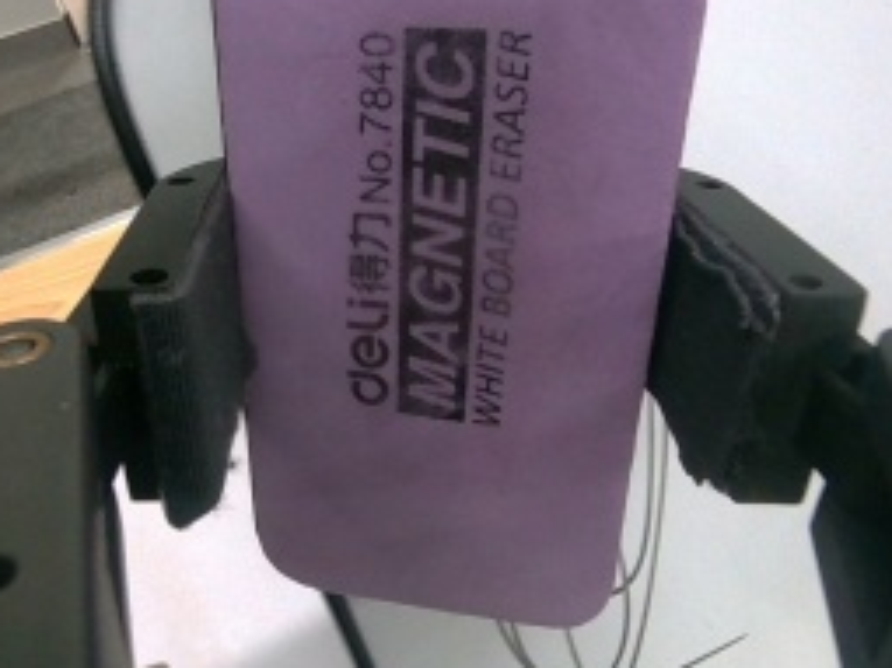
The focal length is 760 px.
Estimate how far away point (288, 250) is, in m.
0.098
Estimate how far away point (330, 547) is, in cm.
11.3
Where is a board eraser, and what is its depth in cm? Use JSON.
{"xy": [456, 8], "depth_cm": 8.5}
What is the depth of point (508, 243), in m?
0.093
